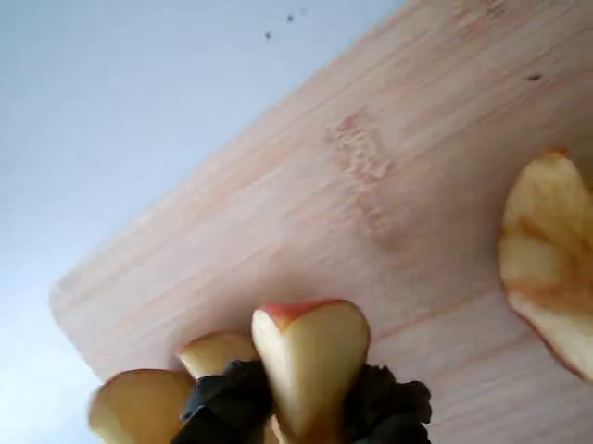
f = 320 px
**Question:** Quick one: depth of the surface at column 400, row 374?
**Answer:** 15.1 cm.

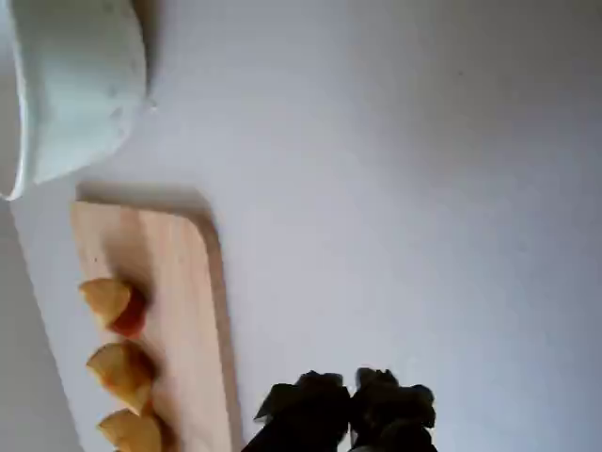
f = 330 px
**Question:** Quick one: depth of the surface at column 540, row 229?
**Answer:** 9.6 cm.

